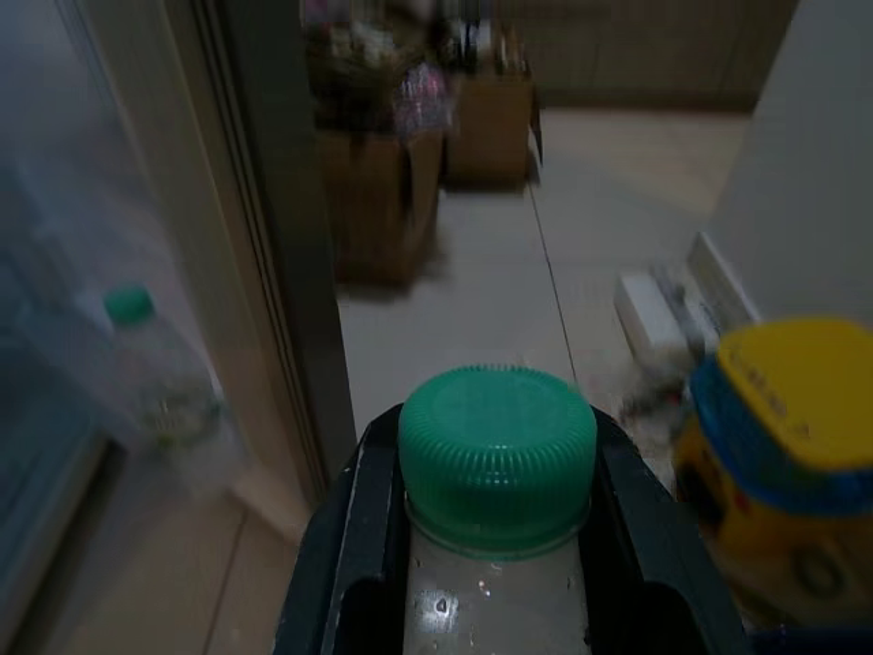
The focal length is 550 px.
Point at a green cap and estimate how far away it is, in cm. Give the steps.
Pixel: (498, 440)
Edge pixels: (400, 457), (592, 466)
Apparent span = √((592 − 400)² + (466 − 457)²) = 192 px
Real span ≈ 2.5 cm
Depth = focal length × real span / apparent span = 550 × 2.5 / 192 = 7.2 cm
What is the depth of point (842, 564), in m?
0.847
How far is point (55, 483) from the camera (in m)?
0.801
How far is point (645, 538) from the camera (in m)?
0.066
